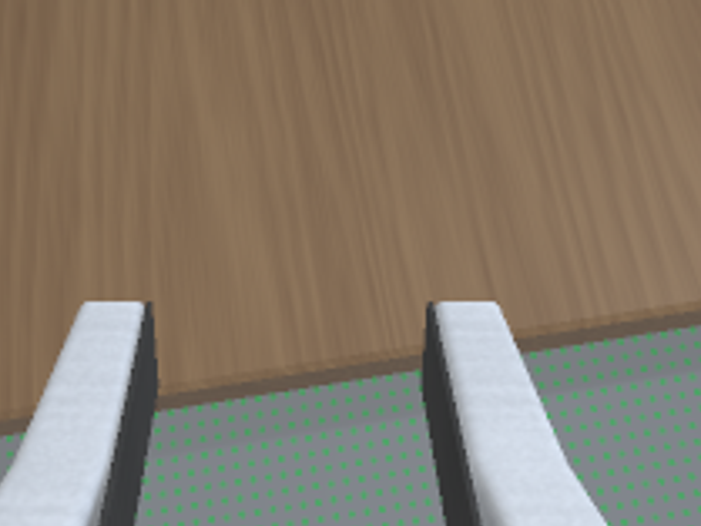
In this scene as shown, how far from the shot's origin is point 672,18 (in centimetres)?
26.2

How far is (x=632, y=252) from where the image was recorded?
245mm

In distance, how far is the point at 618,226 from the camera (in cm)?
24.6

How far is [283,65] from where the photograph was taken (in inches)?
10.11

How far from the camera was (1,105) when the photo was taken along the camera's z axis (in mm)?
252

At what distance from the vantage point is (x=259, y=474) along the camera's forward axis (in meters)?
1.058
